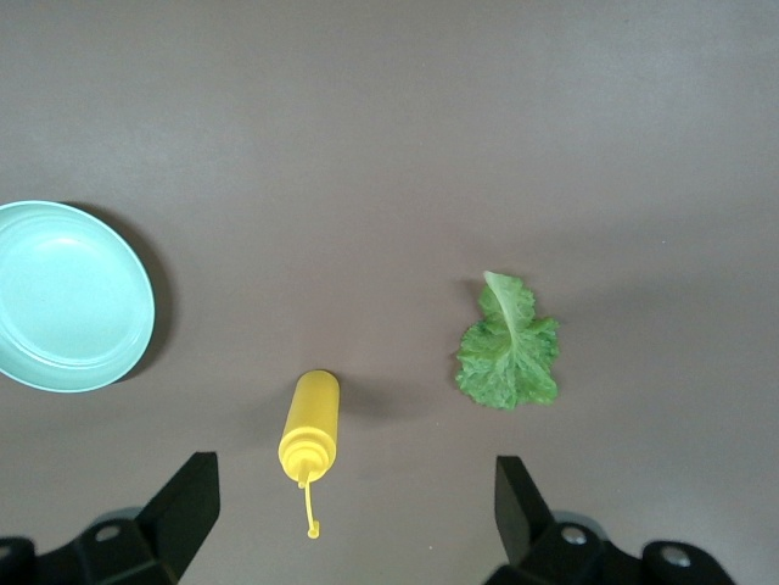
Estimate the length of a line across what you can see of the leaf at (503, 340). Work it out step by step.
True size ≈ 10.5 cm
Edges: (462, 339), (557, 342)
Apparent size = sqrt((557 - 462)^2 + (342 - 339)^2) = 95 px
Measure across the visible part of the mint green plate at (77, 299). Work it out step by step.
True size ≈ 19.1 cm
Edges: (77, 210), (77, 391)
Apparent size = 391 - 210 = 181 px
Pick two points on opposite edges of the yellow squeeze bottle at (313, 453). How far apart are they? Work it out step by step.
True size ≈ 4.7 cm
Edges: (279, 446), (333, 458)
Apparent size = sqrt((333 - 279)^2 + (458 - 446)^2) = 55 px
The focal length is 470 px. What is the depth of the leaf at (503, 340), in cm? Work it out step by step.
Distance = focal length * true size / apparent size = 470 * 10.5 / 95 = 51.9 cm
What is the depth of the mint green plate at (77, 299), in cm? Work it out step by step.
Distance = focal length * true size / apparent size = 470 * 19.1 / 181 = 49.6 cm
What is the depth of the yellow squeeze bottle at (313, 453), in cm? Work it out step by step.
Distance = focal length * true size / apparent size = 470 * 4.7 / 55 = 40.2 cm
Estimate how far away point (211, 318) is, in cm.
50.2
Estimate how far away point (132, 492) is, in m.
0.55
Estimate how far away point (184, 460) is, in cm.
54.4
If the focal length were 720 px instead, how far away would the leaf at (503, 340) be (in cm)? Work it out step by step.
Distance = focal length * true size / apparent size = 720 * 10.5 / 95 = 79.6 cm
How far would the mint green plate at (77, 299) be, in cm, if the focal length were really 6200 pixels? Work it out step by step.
Distance = focal length * true size / apparent size = 6200 * 19.1 / 181 = 654.3 cm
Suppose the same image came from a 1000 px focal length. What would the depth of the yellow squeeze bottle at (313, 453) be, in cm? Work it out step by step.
Distance = focal length * true size / apparent size = 1000 * 4.7 / 55 = 85.5 cm
